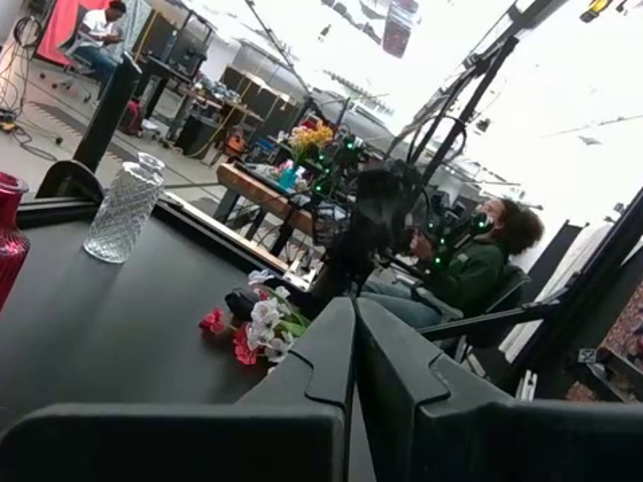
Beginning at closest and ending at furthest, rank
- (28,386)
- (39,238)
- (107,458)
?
(107,458) < (28,386) < (39,238)

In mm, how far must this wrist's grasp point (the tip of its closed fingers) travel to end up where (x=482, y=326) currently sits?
723

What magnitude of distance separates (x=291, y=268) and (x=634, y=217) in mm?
600

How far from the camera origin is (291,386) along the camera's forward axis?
6.3 cm

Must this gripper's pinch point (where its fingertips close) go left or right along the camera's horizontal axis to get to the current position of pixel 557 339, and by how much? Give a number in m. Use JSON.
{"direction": "right", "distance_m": 0.401}

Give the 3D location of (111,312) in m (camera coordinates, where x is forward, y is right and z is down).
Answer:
(0.443, -0.216, 0.074)

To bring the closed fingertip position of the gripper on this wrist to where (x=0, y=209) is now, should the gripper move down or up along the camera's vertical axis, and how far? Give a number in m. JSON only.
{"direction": "up", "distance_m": 0.041}

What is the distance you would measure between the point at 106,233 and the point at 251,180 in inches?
60.40

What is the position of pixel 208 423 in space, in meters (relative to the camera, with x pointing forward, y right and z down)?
(0.035, -0.009, 0.015)

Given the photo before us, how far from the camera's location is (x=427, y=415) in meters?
0.057

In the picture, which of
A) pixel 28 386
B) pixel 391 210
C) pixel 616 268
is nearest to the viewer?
pixel 28 386

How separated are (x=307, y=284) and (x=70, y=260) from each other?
430 mm

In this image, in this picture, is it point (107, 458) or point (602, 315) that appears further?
point (602, 315)

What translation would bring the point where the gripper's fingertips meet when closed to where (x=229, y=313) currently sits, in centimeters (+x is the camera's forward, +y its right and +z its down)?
(45.6, -12.9, 7.5)

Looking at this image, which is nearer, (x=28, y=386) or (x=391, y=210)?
(x=28, y=386)

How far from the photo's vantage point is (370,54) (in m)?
4.537

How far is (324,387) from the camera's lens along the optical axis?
0.063m

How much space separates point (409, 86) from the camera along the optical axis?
456.3 cm

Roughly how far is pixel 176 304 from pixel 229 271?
215mm

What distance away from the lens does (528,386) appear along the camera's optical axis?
756mm

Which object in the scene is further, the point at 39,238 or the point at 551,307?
the point at 551,307

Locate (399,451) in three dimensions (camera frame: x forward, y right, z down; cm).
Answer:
(6.9, 1.2, 3.4)

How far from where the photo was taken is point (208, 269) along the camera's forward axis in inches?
27.34

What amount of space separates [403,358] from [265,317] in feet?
1.459

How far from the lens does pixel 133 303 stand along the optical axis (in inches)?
18.95

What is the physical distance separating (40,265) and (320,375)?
1.593ft

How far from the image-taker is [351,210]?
609 mm
